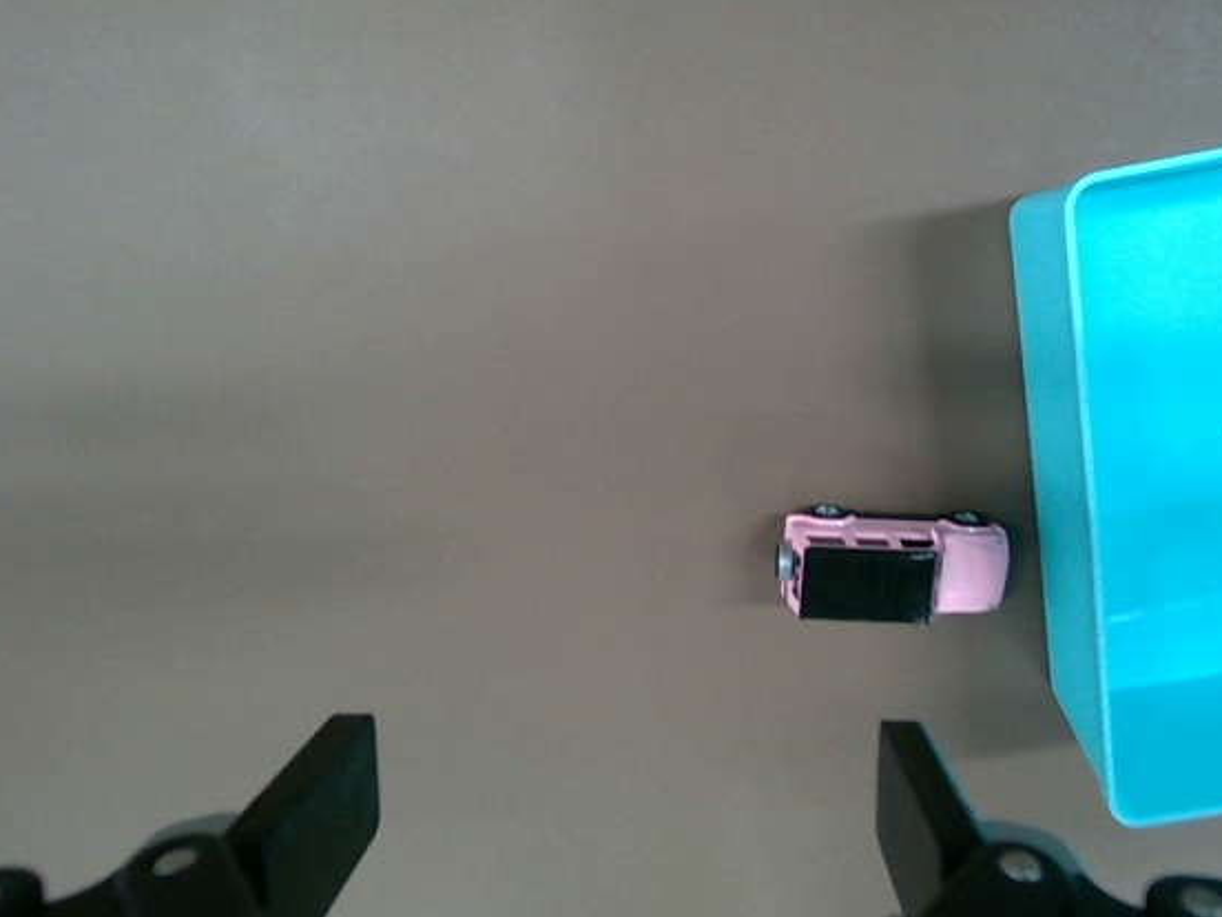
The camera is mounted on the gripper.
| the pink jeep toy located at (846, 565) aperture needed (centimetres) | 6 |
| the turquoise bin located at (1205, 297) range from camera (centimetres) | 46 |
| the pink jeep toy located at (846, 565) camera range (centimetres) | 45 |
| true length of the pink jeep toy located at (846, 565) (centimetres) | 13 |
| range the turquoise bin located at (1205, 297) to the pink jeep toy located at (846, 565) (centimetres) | 24 |
